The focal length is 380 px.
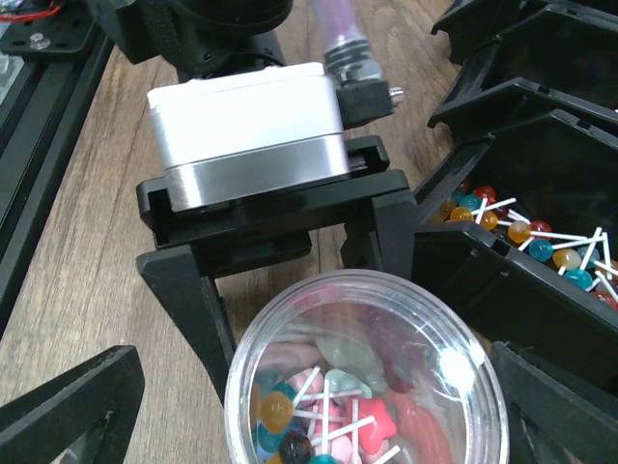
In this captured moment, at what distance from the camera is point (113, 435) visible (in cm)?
8.3

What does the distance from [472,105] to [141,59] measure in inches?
8.27

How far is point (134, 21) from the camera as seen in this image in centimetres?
18.3

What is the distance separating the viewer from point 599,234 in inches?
9.23

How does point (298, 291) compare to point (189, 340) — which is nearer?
point (298, 291)

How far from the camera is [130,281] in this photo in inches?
8.91

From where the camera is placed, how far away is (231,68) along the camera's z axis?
162 millimetres

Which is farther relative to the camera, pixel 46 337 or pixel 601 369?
pixel 46 337

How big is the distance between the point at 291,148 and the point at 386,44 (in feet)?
1.157

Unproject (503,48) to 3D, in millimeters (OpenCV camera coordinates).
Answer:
(167, -156, 317)

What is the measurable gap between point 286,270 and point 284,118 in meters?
0.161

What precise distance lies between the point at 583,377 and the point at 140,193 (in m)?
0.221

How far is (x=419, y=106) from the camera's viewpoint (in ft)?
1.092

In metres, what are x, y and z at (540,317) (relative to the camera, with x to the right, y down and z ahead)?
(0.108, 0.039, 0.172)

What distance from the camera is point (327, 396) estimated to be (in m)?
0.124

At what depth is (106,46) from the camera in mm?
346

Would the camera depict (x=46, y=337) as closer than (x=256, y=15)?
No
